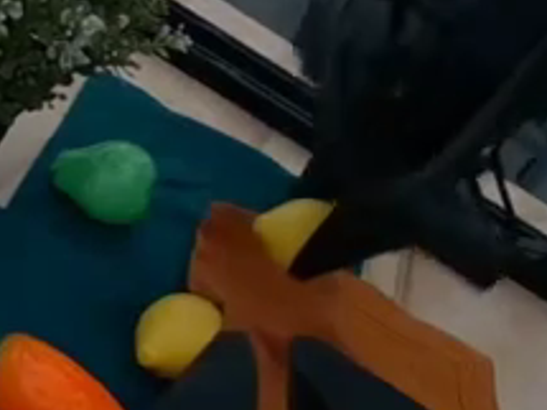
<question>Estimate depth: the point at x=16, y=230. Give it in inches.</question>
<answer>Approx. 17.2 in</answer>
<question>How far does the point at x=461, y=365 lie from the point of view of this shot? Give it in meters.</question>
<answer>Approx. 0.552 m</answer>
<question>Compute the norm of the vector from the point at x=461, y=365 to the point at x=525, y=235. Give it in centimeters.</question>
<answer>Approx. 20.7 cm</answer>
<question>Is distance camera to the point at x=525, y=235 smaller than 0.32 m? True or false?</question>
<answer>False</answer>
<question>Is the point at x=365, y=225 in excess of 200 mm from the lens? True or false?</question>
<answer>True</answer>
